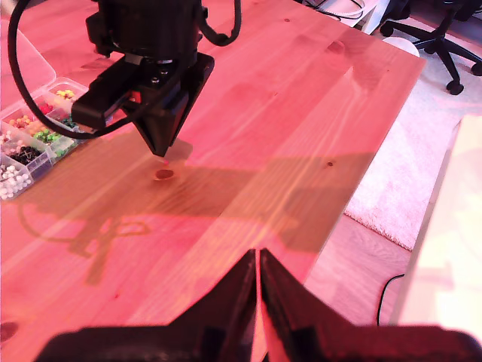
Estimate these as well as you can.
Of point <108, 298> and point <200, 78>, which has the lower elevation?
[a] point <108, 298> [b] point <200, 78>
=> a
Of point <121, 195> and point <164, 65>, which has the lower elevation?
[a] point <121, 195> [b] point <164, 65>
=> a
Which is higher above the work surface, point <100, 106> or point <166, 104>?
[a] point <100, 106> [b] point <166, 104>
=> a
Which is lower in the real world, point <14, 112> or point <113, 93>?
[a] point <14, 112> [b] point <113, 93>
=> a
